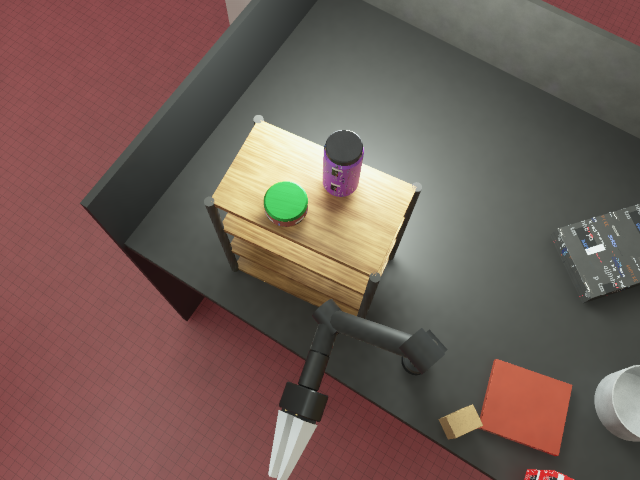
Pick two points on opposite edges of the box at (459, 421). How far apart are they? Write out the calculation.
True size ≈ 8.3 cm
Endpoints: (444, 429), (477, 414)
Size in the image = √((477 - 444)² + (429 - 414)²) = 36 px
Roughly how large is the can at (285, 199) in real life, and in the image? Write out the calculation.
True size ≈ 8.8 cm
Endpoints: (285, 181), (285, 226)
Size in the image = 226 - 181 = 45 px
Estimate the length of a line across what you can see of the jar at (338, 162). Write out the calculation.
True size ≈ 6.9 cm
Endpoints: (323, 162), (361, 164)
Size in the image = √((361 - 323)² + (164 - 162)²) = 38 px
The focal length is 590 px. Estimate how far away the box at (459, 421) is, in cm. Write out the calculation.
Depth = focal length × true size / size in the image = 590 × 8.3 / 36 = 136.0 cm
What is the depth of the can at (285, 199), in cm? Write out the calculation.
Depth = focal length × true size / size in the image = 590 × 8.8 / 45 = 115.4 cm
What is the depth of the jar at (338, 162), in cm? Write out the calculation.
Depth = focal length × true size / size in the image = 590 × 6.9 / 38 = 107.1 cm
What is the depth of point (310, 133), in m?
1.697
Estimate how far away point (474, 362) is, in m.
1.473
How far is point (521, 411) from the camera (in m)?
1.413
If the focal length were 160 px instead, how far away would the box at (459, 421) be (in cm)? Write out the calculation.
Depth = focal length × true size / size in the image = 160 × 8.3 / 36 = 36.9 cm
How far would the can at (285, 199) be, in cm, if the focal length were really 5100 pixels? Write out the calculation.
Depth = focal length × true size / size in the image = 5100 × 8.8 / 45 = 997.3 cm
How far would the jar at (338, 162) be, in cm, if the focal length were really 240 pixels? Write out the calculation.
Depth = focal length × true size / size in the image = 240 × 6.9 / 38 = 43.6 cm
